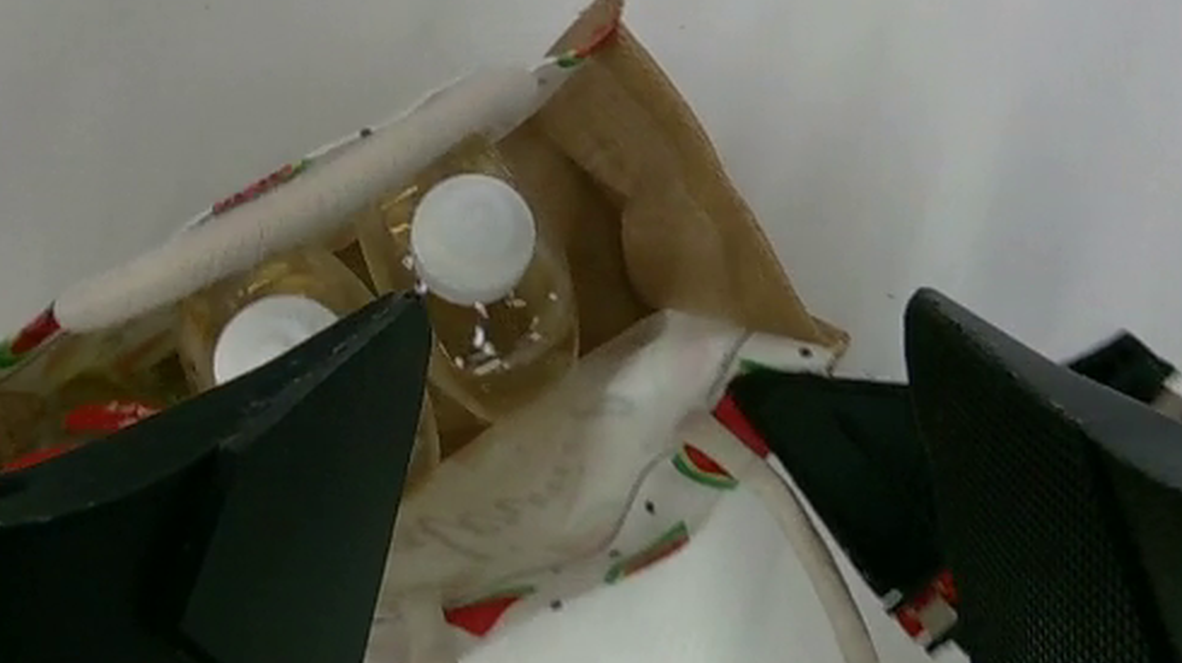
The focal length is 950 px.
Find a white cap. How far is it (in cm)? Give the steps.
Location: (476, 230)
Opposite edges: (472, 174), (472, 302)
Size in pixels = 302 - 174 = 128 px
Physical size ≈ 3.1 cm
Depth = focal length * physical size / size in pixels = 950 * 3.1 / 128 = 23.0 cm
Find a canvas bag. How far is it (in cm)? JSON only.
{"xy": [683, 295], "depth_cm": 32.8}
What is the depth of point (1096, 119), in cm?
50.2
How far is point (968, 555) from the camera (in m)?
0.117
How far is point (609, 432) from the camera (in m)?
0.319
